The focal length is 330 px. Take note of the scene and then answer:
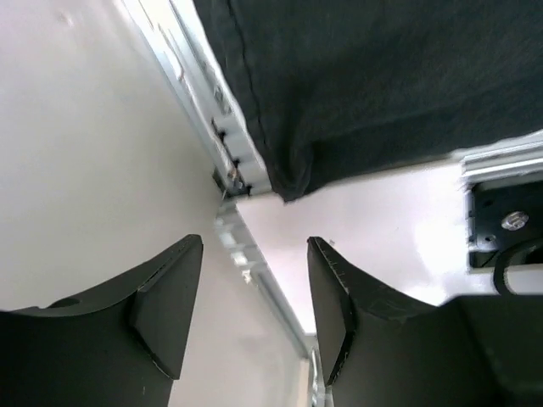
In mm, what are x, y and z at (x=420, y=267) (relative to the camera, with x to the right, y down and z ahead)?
(147, 61, 320)

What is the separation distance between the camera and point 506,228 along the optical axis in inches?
10.65

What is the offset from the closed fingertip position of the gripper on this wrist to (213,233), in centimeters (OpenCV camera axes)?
(-4.9, 1.2, 17.9)

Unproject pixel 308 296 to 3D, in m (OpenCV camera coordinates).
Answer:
(0.045, 0.104, 0.378)

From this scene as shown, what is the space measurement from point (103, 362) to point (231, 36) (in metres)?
0.210

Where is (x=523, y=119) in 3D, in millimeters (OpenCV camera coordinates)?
(171, -57, 222)

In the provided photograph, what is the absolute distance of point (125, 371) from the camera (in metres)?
0.074

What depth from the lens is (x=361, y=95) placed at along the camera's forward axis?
23.2 cm

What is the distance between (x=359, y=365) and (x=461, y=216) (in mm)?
252

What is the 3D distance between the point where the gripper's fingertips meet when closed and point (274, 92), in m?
0.133

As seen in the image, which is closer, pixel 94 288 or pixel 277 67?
pixel 94 288

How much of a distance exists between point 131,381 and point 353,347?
5.2cm

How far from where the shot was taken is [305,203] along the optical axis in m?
0.294

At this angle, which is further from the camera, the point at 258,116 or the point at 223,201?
the point at 223,201

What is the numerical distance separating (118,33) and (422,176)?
258 mm

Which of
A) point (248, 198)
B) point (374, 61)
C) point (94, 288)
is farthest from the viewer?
point (248, 198)

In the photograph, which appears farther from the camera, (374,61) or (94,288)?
(374,61)

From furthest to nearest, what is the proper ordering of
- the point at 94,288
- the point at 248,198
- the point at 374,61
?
the point at 248,198 > the point at 374,61 > the point at 94,288

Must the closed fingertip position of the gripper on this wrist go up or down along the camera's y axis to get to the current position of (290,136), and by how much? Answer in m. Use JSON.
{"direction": "up", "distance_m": 0.070}

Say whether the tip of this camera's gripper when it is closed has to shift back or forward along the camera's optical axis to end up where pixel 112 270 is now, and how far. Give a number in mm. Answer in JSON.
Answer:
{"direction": "forward", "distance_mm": 64}

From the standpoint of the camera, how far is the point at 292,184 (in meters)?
0.267

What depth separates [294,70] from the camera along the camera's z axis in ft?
0.752

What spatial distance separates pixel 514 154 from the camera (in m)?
0.245

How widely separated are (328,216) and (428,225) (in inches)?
3.36

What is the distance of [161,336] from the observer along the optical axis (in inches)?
3.85

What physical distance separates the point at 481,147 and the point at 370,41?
11.7 centimetres

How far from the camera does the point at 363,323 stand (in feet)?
0.213
